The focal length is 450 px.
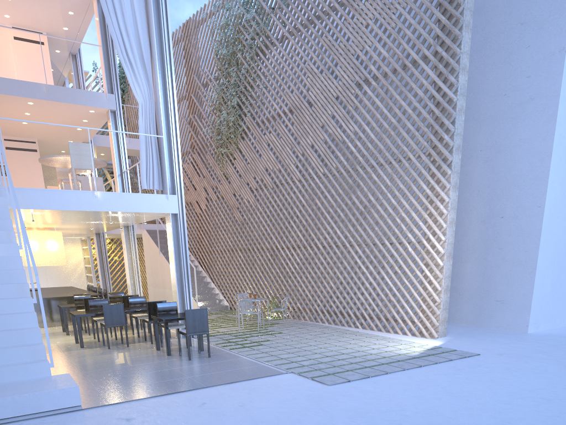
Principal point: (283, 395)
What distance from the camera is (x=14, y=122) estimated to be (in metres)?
5.97

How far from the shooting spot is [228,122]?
245 inches

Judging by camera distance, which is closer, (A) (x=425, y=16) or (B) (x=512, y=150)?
(A) (x=425, y=16)

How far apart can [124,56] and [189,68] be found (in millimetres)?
3544

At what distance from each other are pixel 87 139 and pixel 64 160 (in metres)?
3.18

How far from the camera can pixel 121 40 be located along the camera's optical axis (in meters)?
3.95

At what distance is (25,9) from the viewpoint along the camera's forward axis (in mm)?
5525

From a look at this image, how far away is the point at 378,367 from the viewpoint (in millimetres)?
3386

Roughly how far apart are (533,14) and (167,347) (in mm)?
4459

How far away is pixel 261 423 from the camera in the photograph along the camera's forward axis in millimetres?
2339

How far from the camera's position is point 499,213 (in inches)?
186

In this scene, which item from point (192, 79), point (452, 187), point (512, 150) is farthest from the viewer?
point (192, 79)

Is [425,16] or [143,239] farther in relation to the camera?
[143,239]

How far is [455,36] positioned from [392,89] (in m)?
0.63

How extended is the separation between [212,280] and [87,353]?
4.10 m

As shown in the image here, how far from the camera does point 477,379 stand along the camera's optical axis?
3.04 metres

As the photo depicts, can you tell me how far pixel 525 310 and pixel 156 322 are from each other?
3675mm

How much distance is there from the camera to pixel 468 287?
5169 mm

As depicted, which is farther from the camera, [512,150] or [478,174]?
[478,174]

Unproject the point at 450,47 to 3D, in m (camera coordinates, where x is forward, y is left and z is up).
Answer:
(3.86, -1.42, 2.95)

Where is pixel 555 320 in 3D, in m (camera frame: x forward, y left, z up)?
(4.91, -2.94, 0.81)

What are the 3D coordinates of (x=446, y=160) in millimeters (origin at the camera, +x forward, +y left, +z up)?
(4081, -1471, 2110)

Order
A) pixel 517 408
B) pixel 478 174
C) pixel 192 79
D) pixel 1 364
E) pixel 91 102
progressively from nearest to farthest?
pixel 517 408 < pixel 1 364 < pixel 478 174 < pixel 91 102 < pixel 192 79
